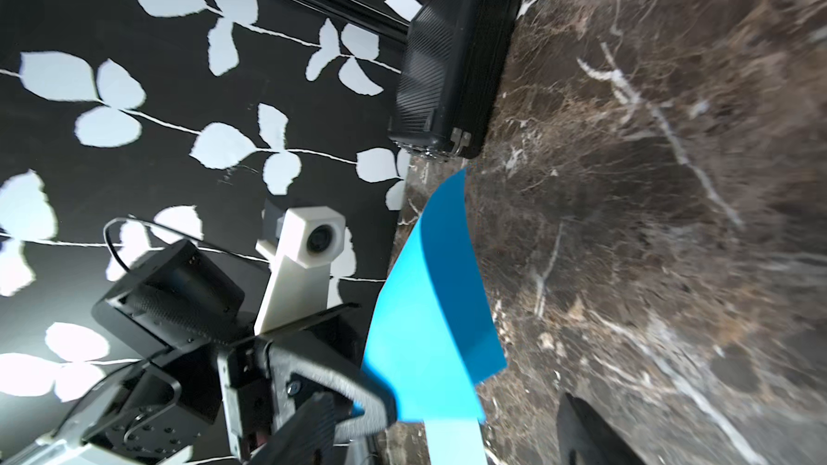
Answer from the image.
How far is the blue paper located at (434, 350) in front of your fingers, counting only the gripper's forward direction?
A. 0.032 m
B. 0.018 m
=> A.
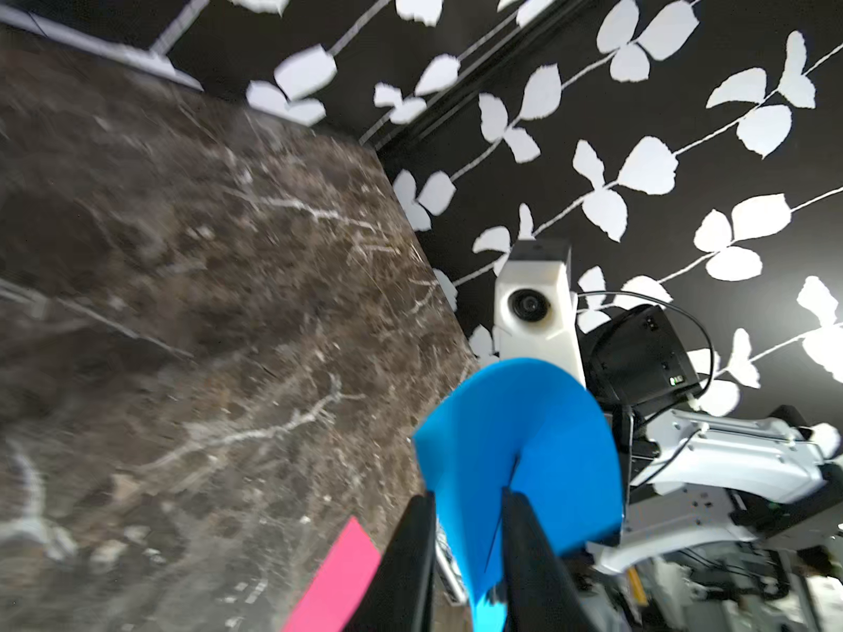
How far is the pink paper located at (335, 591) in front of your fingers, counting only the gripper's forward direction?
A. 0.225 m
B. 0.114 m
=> B.
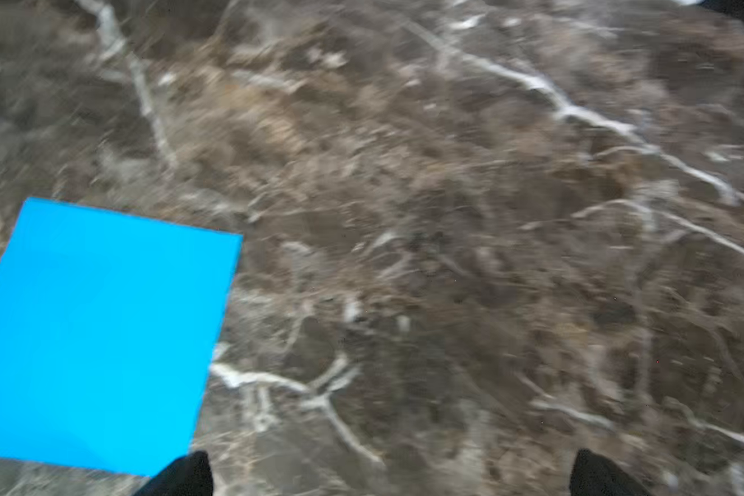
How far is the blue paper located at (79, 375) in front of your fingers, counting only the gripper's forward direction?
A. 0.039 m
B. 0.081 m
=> B.
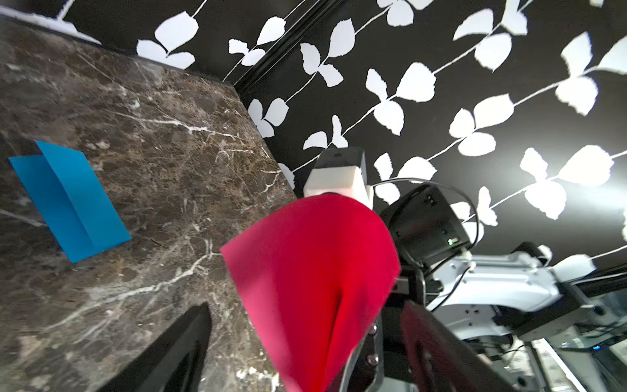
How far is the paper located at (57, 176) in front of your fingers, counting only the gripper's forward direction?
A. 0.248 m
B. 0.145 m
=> B.
